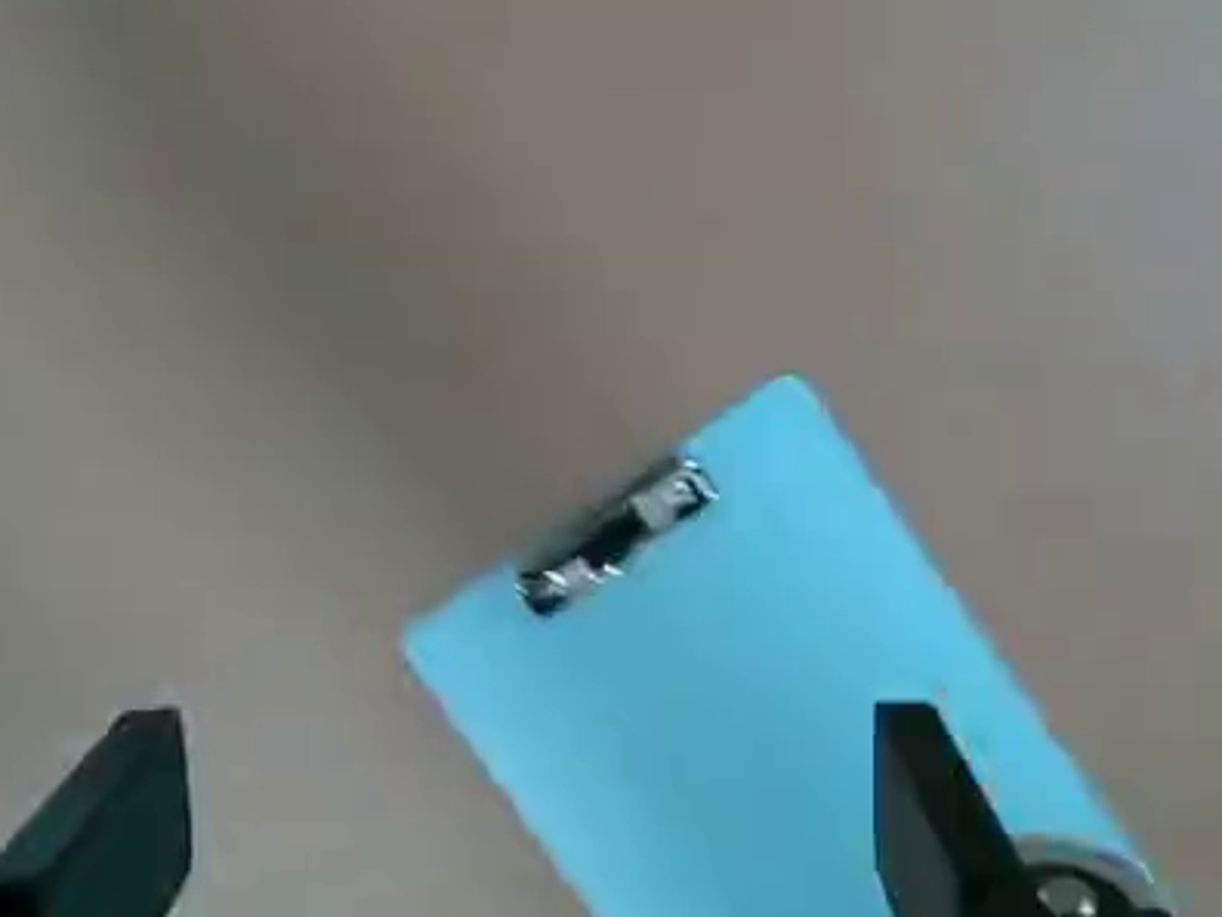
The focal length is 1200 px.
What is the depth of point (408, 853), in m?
0.556
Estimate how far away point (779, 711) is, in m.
0.543
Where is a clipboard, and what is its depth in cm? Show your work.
Position in the image: (668, 683)
Edge pixels: (579, 893), (967, 618)
Span in the image = sqrt((967 - 579)^2 + (893 - 618)^2) = 476 px
True span: about 22.0 cm
Depth = focal length * true span / span in the image = 1200 * 22.0 / 476 = 55.5 cm
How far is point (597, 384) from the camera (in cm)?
53.8
